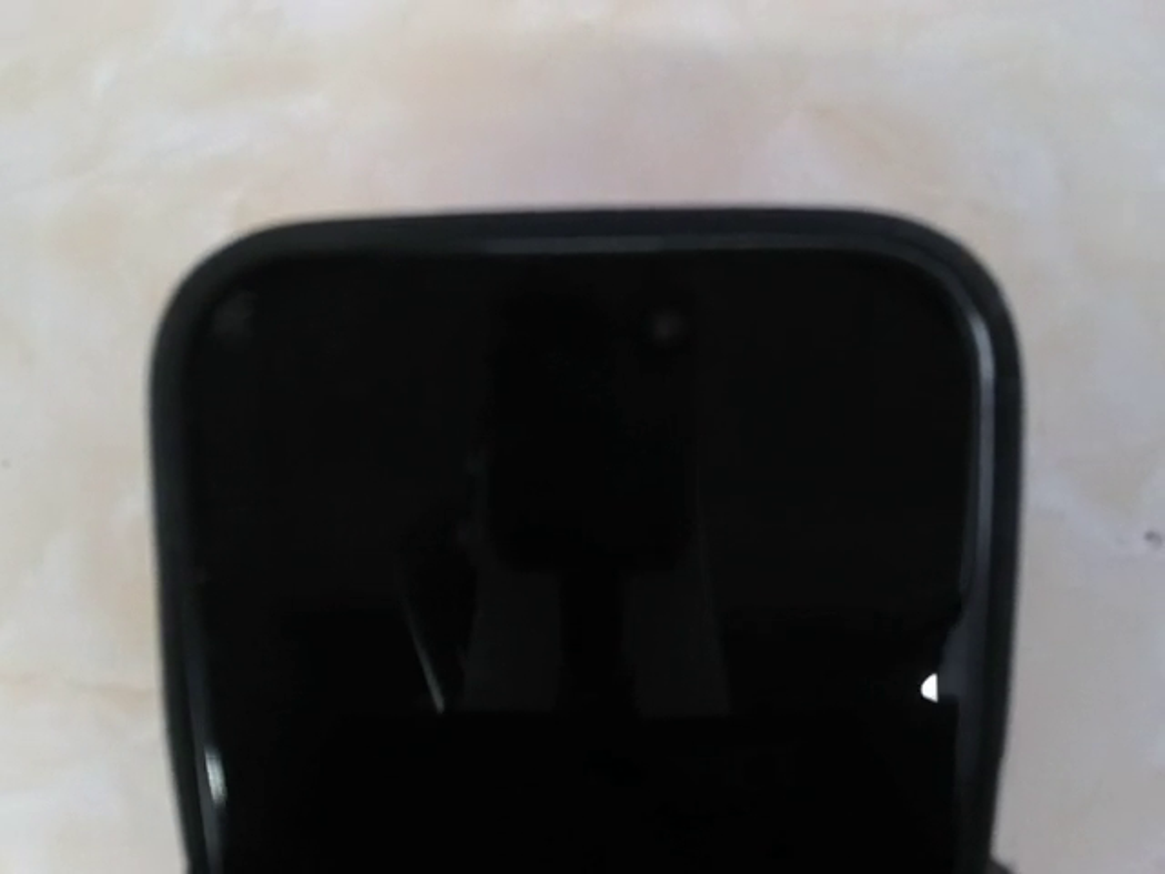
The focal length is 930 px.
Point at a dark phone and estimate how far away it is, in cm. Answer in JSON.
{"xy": [434, 650], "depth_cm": 11.9}
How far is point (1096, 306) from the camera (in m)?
0.129
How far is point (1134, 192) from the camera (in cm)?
13.3
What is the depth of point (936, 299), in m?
0.129
